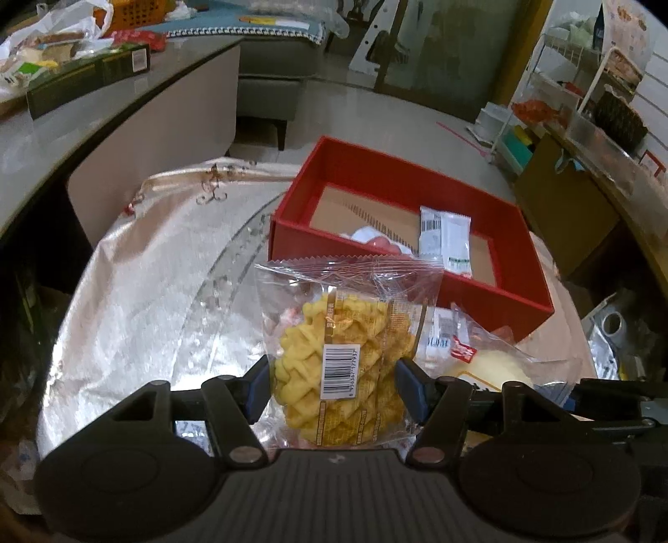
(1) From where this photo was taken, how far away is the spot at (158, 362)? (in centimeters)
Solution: Approximately 22.4cm
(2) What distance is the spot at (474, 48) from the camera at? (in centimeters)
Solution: Approximately 129.6cm
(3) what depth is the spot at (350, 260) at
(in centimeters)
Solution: Approximately 15.6cm
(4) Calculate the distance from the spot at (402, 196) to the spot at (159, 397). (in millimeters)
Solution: Approximately 390mm
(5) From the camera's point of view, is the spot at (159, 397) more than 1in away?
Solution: Yes
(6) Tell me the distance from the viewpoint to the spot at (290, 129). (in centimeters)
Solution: Approximately 106.0cm
